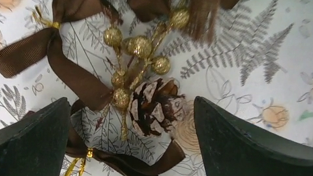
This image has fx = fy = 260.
**how far forward must the claw go to be level with the pinecone near <150, 105>**
10 millimeters

**Does the ray from the fingers go within 40 millimeters of the pinecone near <150, 105>? True or false?**
true

